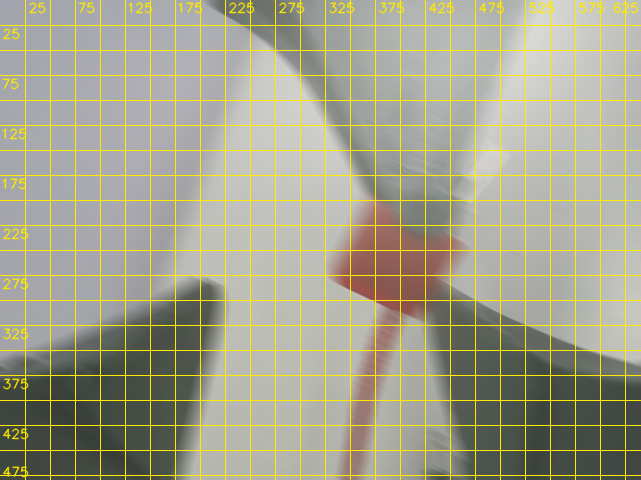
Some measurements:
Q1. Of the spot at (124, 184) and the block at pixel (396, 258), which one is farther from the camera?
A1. the spot at (124, 184)

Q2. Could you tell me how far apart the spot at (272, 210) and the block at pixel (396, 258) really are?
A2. 14.4 inches

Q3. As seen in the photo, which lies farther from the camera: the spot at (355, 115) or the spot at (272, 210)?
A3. the spot at (272, 210)

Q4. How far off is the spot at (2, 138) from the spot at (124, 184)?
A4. 5.9 inches

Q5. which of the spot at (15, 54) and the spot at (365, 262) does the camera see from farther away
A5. the spot at (15, 54)

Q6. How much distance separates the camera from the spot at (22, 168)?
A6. 19.3 inches

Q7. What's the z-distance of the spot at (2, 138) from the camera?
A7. 18.7 inches

